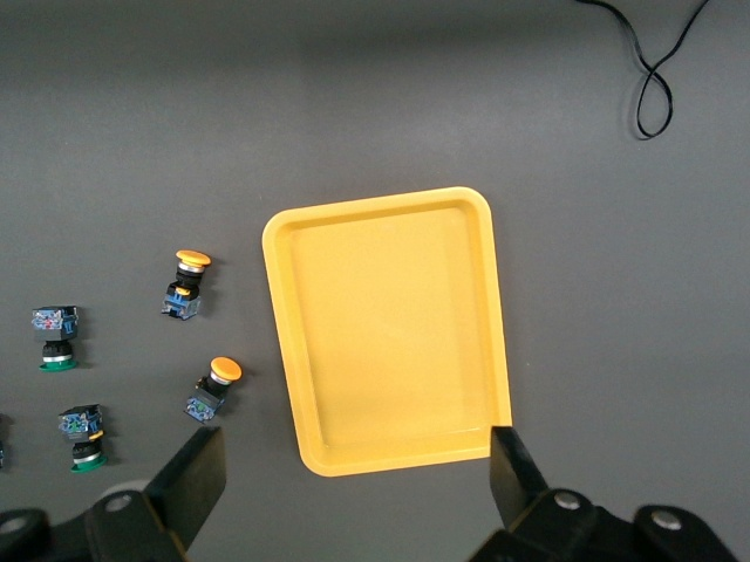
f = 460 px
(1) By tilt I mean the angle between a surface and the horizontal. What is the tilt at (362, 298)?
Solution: ~0 degrees
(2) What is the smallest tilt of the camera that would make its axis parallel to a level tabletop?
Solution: ~82 degrees
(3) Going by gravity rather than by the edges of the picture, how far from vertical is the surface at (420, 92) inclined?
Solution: ~90 degrees
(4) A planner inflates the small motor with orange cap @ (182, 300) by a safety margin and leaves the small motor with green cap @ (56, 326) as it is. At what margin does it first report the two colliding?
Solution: ~12 cm
